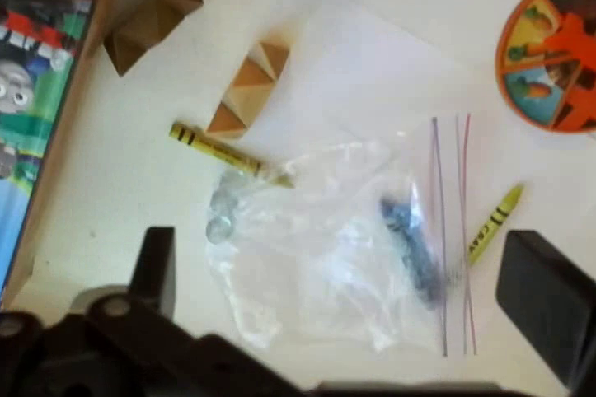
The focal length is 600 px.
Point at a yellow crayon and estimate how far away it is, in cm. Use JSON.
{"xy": [508, 204], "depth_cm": 37.8}
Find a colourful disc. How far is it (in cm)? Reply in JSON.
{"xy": [588, 44], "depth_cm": 33.3}
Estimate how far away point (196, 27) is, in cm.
34.5
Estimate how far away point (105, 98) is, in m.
0.367
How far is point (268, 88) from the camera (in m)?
0.337
